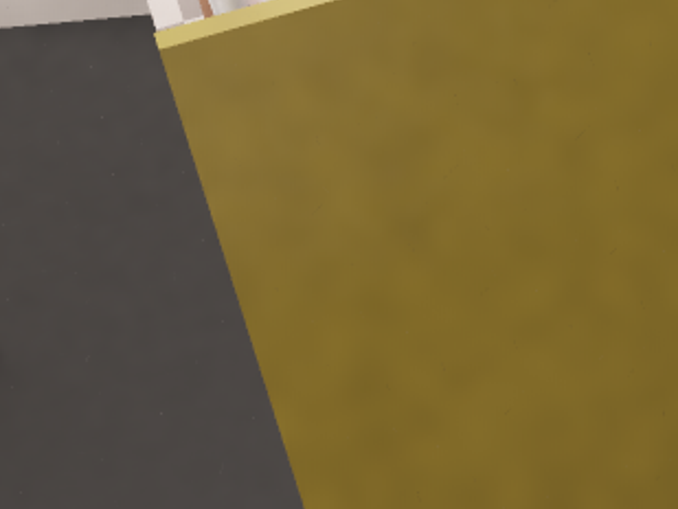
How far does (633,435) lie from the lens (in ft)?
2.55

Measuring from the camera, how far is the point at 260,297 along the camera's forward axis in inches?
28.70

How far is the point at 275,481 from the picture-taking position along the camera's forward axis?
9.073 ft

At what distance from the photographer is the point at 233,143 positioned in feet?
2.31
